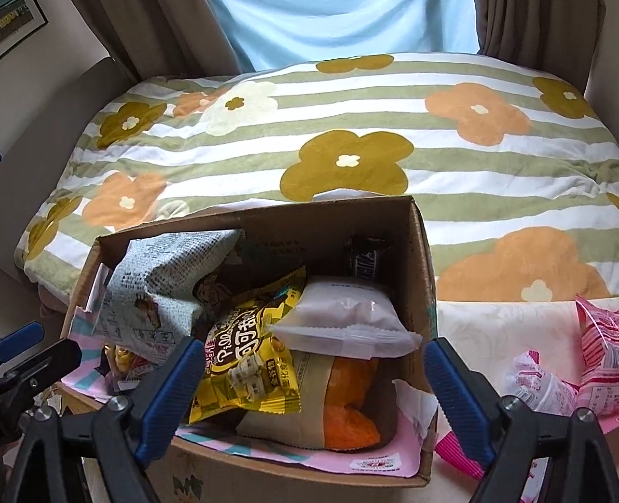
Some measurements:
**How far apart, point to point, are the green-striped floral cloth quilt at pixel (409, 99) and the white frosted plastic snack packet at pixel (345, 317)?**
73 centimeters

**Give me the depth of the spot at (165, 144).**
84 centimeters

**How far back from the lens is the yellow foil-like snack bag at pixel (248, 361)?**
17 centimeters

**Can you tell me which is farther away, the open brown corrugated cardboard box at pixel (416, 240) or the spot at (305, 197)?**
The spot at (305, 197)

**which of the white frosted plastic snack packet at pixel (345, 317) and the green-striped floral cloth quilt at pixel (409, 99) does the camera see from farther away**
The green-striped floral cloth quilt

